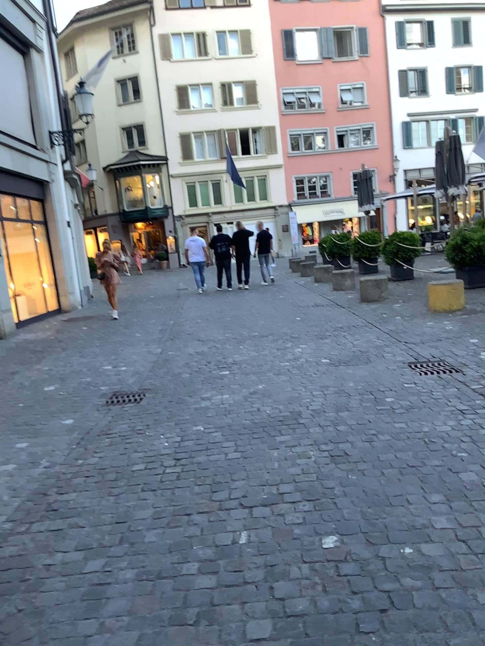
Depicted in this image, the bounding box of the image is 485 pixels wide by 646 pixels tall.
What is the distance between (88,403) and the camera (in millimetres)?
4914

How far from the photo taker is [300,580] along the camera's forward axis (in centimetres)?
203

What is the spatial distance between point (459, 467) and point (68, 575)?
1.99 m

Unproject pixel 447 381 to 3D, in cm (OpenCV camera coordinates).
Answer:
(173, 55, 453)

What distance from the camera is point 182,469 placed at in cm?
322

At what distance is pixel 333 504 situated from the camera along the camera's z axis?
257cm

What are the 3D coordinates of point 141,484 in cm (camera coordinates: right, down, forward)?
(-57, 96, 307)

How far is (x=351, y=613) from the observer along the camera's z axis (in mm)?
1826

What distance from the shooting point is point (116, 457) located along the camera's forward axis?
11.7 ft

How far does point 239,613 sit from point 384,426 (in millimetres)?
1943

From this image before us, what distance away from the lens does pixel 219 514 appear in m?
2.60

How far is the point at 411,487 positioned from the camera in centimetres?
267

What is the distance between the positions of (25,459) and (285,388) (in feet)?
7.09

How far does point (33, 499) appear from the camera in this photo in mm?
3064

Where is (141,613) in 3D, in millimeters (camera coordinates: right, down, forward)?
(-365, 1086, 1967)

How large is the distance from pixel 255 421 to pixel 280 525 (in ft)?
5.05

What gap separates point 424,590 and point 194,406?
2851 millimetres
